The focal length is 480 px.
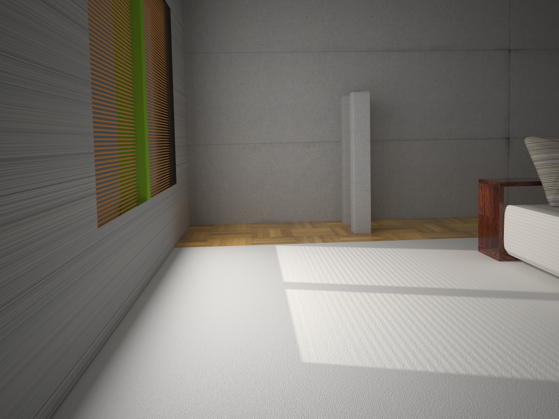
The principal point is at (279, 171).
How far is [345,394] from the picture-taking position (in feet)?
7.02

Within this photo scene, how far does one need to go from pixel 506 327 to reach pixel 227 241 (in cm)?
322

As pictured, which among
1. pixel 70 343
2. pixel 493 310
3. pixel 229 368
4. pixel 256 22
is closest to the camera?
pixel 70 343

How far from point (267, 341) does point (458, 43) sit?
537 centimetres

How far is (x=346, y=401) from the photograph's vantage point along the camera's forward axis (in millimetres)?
2086

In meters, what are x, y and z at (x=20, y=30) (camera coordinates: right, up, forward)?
(-0.97, 0.53, 1.81)

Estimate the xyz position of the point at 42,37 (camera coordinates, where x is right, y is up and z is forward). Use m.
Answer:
(-0.98, 0.55, 2.00)

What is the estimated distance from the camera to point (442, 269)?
13.5ft

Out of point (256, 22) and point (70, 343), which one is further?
point (256, 22)

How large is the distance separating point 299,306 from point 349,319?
389mm

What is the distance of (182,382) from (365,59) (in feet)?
17.1

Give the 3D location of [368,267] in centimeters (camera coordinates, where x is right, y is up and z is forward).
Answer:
(78, -85, 424)

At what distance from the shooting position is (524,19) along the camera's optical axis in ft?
21.8

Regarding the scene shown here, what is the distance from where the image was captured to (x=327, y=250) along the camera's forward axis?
4.90 metres

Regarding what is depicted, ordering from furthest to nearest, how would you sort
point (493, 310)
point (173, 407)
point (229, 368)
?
point (493, 310) → point (229, 368) → point (173, 407)

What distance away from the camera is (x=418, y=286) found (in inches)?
144

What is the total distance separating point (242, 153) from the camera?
654 cm

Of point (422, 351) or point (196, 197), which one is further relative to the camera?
point (196, 197)

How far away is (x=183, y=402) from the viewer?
2.10m

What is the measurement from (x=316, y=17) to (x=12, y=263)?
5.53 m

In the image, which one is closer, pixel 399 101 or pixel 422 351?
pixel 422 351

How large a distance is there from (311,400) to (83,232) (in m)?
1.36

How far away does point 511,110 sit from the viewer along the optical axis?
6718 mm
